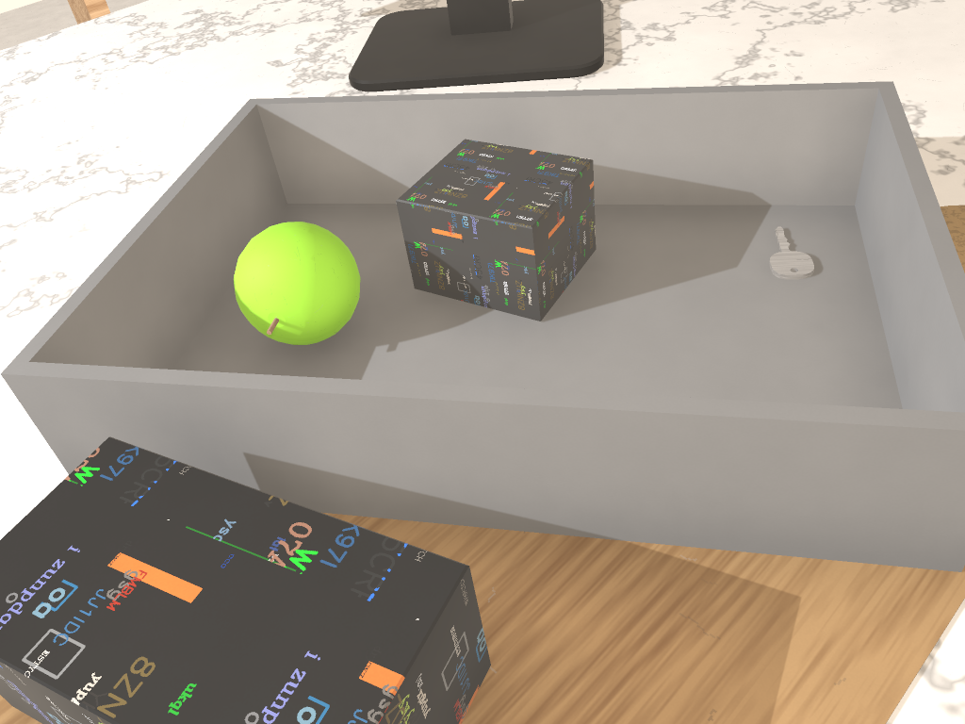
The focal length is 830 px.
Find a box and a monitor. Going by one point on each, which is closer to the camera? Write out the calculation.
Box: at (500, 226), depth ≈ 41.3 cm
Monitor: at (482, 44), depth ≈ 73.2 cm
Compare the depths: 41.3 < 73.2
Answer: box
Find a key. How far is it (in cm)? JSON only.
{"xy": [790, 260], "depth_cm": 45.3}
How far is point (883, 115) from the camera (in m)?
0.429
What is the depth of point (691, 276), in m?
0.457
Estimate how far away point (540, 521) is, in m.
0.339
